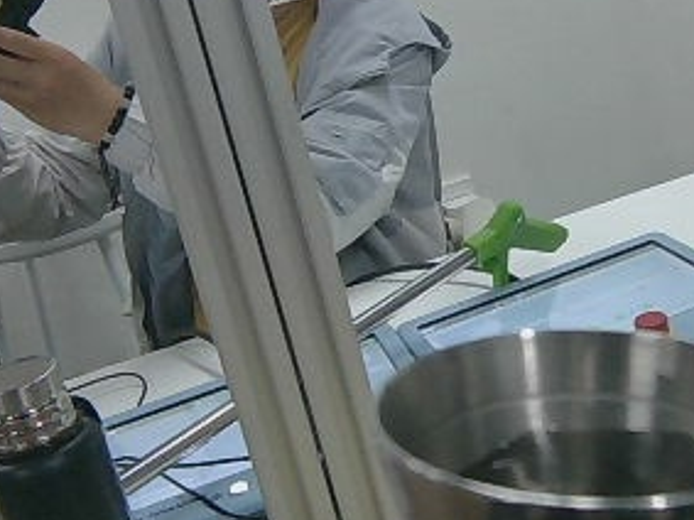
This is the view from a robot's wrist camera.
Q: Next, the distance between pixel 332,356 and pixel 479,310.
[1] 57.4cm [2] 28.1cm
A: [1]
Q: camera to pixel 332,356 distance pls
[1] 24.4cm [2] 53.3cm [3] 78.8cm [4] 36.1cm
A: [2]
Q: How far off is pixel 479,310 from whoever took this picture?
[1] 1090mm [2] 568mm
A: [1]
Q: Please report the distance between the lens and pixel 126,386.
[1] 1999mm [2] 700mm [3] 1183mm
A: [3]
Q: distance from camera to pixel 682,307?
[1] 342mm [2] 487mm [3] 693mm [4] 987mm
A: [4]
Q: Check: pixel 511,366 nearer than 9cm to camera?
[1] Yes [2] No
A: [2]
